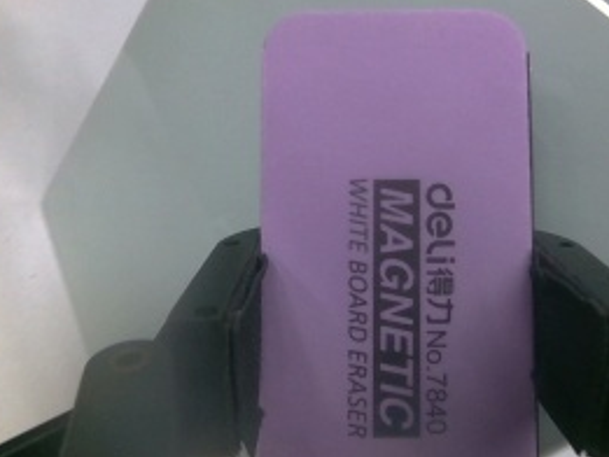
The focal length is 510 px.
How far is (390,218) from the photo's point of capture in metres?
0.082

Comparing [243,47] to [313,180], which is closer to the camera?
[313,180]

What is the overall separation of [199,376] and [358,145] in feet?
0.141

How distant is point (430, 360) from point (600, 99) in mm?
72

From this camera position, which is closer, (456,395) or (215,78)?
(456,395)

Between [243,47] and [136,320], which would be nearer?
[243,47]

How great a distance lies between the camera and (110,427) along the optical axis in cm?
5.6

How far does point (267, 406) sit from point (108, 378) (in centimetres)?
3.0

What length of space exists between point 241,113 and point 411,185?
0.104m

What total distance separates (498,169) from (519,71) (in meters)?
0.017

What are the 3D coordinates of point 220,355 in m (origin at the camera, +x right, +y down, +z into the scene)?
(-0.011, 0.017, 0.069)

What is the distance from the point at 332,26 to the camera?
8.6 cm

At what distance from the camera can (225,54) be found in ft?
0.592

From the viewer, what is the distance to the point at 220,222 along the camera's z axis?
0.179 metres

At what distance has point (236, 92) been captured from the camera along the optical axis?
0.175 metres

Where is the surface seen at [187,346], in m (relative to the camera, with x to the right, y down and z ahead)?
(-0.015, 0.016, 0.069)

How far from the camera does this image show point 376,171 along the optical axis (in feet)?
0.271

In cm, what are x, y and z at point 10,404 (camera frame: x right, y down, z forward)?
(-12.1, 7.3, 21.9)

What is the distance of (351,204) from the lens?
0.272ft

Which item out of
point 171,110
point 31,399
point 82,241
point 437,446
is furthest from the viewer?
point 82,241

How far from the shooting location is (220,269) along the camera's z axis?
83mm

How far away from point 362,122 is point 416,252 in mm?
23

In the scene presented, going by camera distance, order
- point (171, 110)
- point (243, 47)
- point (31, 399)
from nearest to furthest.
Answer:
1. point (243, 47)
2. point (171, 110)
3. point (31, 399)
